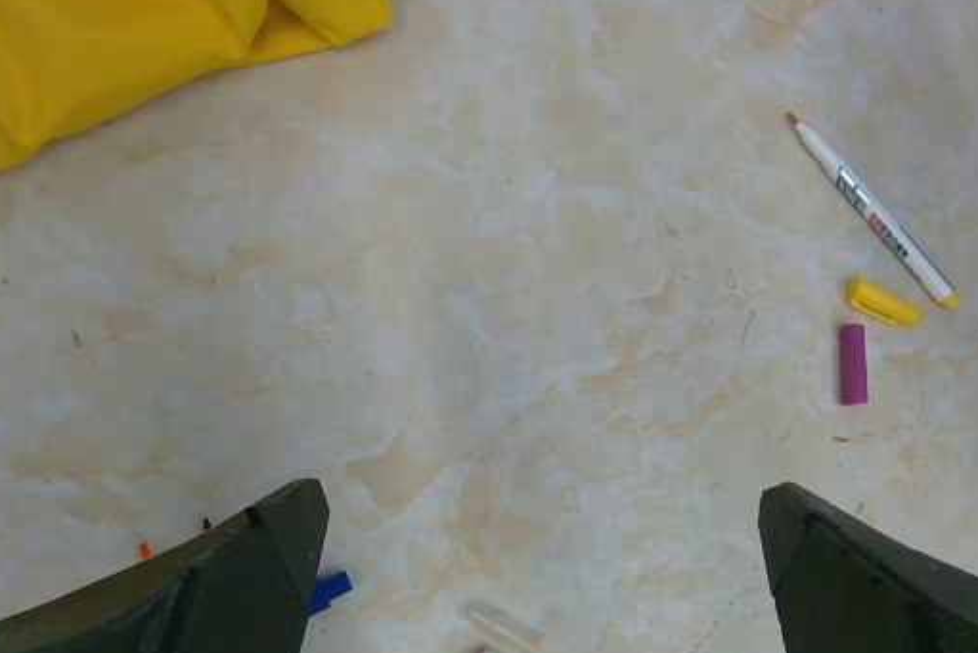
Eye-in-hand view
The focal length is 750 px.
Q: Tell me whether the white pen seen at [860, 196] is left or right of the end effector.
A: Right
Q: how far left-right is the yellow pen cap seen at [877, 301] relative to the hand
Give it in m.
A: 0.170 meters right
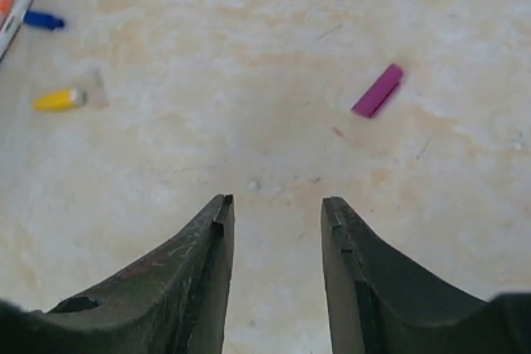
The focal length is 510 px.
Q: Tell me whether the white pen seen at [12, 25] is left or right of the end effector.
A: Left
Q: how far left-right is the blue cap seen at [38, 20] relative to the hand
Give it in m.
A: 0.201 meters left
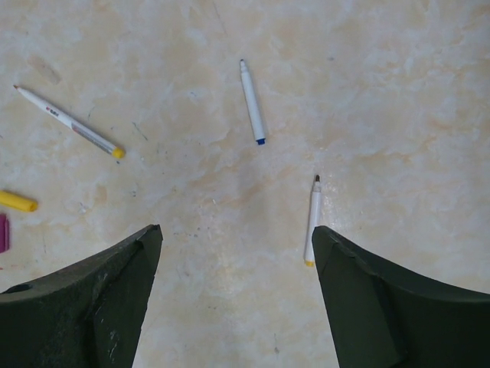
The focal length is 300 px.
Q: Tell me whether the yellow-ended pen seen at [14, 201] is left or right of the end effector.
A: Left
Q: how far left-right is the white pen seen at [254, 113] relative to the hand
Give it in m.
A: 0.013 meters right
